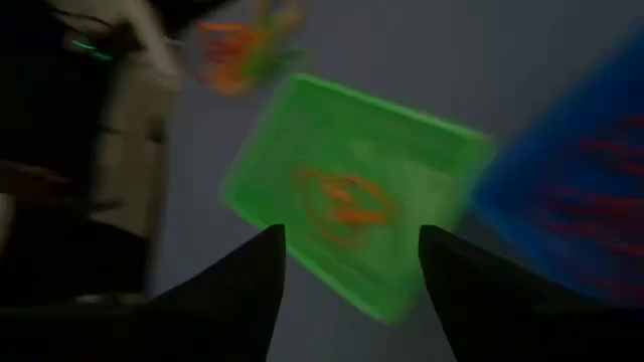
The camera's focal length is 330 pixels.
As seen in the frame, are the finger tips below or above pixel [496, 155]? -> The finger tips appear below pixel [496, 155] in the frame.
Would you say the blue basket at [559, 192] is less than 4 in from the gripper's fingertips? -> nope
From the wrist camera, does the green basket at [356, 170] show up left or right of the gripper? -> Should be right.
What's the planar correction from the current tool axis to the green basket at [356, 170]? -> You'd move 0.014 m to the right and 0.026 m down.
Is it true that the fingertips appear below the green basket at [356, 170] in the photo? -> Yep.
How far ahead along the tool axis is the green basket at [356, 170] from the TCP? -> About 0.150 m along the axis.
